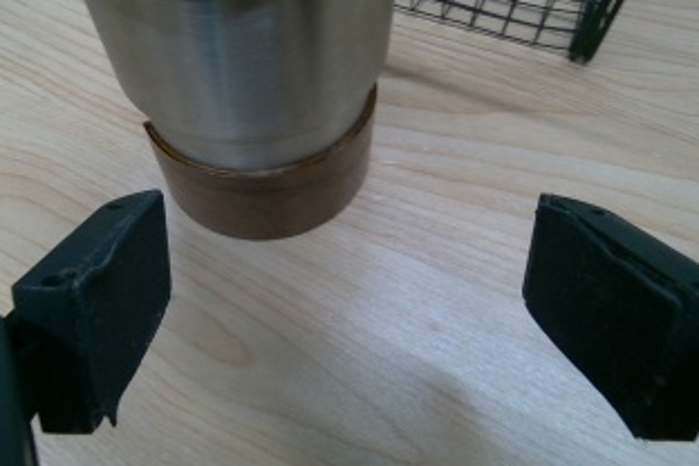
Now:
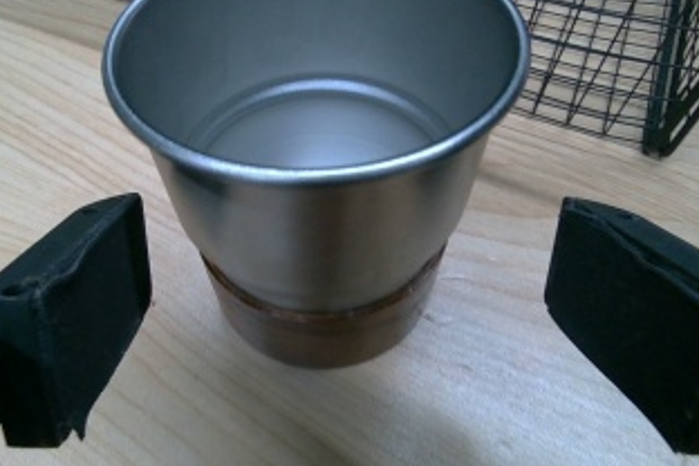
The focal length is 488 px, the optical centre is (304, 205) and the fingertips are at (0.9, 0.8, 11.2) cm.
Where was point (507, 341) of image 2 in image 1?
[433, 214]
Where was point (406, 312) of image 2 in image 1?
[338, 178]
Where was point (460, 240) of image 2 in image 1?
[393, 132]
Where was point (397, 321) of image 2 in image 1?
[335, 183]
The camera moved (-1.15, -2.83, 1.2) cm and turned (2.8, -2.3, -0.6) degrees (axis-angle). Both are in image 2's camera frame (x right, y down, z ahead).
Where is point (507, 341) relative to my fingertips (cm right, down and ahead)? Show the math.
Same point in image 1: (433, 214)
Lens distortion: small
With the camera's turn undone = (433, 214) rotated by (-2.8, 2.3, 0.6) degrees = (454, 240)
Parallax in y = 240 − 341 = -101 px
Pixels from centre = 240 − 205 = 35 px
Depth = (focal length × move down − pixels from centre × move ahead) ÷ parallax = (488 × (-2.83) − 35 × 1.2) ÷ (-101) = (-1381.04 − 42) ÷ (-101) = -1423.04 ÷ (-101) = 14.1 cm
Right of the camera = (x − centre x) × depth ÷ focal length = (507 − 304) × 14.1 ÷ 488 = 5.9 cm
Down from the camera = (y − centre y) × depth ÷ focal length = (341 − 205) × 14.1 ÷ 488 = 3.9 cm
Offset = (right, down, depth) − fingertips = (5.9, 3.9, 14.1) − (0.9, 0.8, 11.2) = (5.0, 3.1, 2.9) cm
Would the fingertips close on that exact spot? no
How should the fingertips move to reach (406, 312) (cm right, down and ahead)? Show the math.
Same point in image 1: (338, 178)
Lens distortion: small
With the camera's turn undone = (338, 178) rotated by (-2.8, 2.3, 0.6) degrees = (358, 202)
Parallax in y = 202 − 312 = -110 px
Pixels from centre = 202 − 205 = -3 px
Depth = (focal length × move down − pixels from centre × move ahead) ÷ parallax = (488 × (-2.83) − (-3) × 1.2) ÷ (-110) = (-1381.04 − (-3.6)) ÷ (-110) = -1377.44 ÷ (-110) = 12.5 cm
Right of the camera = (x − centre x) × depth ÷ focal length = (406 − 304) × 12.5 ÷ 488 = 2.6 cm
Down from the camera = (y − centre y) × depth ÷ focal length = (312 − 205) × 12.5 ÷ 488 = 2.7 cm
Offset = (right, down, depth) − fingertips = (2.6, 2.7, 12.5) − (0.9, 0.8, 11.2) = (1.7, 1.9, 1.3) cm
Would the fingertips close on that exact spot? no
